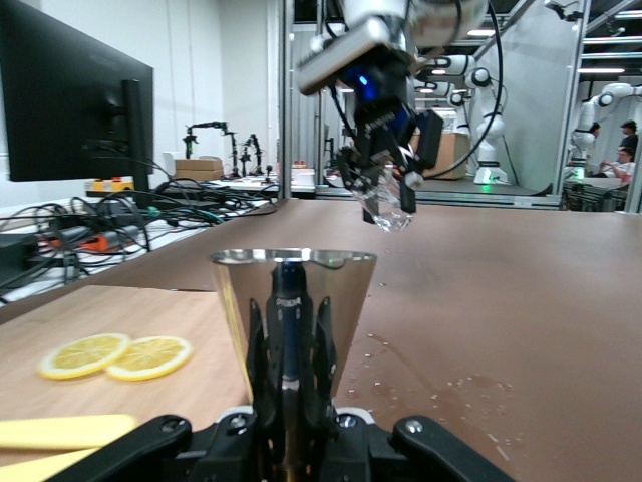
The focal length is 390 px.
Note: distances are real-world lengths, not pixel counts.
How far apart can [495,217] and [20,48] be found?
1.139 metres

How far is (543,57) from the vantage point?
209.3cm

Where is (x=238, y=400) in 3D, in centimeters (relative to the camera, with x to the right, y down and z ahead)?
(-5.4, 9.7, 24.3)

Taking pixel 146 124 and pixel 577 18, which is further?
pixel 577 18

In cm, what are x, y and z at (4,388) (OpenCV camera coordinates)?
(-20.1, 9.0, 24.3)

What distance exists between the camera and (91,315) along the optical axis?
0.355 m

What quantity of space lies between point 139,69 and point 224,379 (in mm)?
1061

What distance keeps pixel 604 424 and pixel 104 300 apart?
437 mm

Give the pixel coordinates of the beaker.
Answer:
[389,205]

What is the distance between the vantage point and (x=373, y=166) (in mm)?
454

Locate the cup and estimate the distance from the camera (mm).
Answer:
(293,296), 98 mm

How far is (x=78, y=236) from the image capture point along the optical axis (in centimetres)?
64.4

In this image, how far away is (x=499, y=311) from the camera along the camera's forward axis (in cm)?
43.2

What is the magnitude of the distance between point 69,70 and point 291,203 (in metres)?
0.702

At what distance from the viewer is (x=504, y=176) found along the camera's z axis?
7.824ft

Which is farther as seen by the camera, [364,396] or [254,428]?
[364,396]

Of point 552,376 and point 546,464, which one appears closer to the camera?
point 546,464

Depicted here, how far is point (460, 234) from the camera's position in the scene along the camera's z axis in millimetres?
865

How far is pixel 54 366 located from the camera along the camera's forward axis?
26.6 cm
